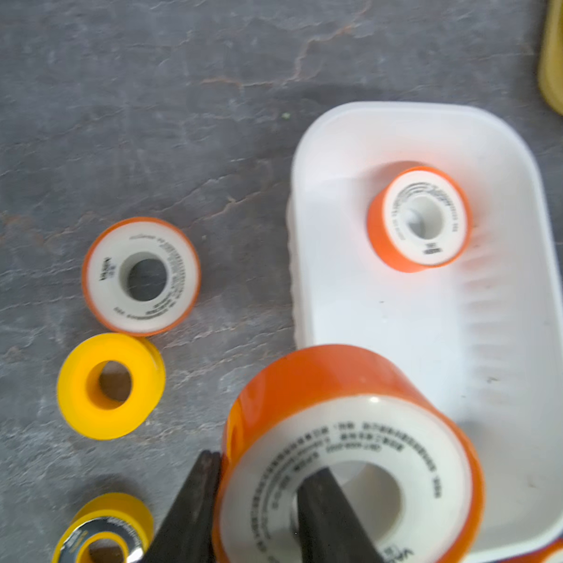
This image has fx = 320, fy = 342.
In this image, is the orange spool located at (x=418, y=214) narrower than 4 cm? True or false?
False
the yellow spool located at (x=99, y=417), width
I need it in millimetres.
60
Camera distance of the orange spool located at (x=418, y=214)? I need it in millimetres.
233
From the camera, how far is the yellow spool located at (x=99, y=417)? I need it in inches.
7.3
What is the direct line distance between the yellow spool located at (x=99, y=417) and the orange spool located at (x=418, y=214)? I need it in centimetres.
24.9
